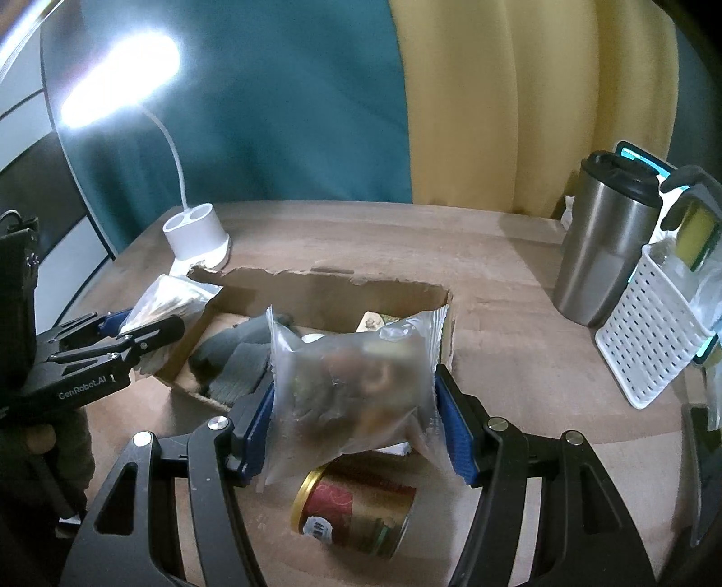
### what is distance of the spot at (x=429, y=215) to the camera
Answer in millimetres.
397 millimetres

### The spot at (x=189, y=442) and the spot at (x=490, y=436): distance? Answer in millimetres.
86 millimetres

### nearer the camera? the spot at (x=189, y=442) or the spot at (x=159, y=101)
The spot at (x=189, y=442)

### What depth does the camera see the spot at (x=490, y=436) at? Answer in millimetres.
67 millimetres

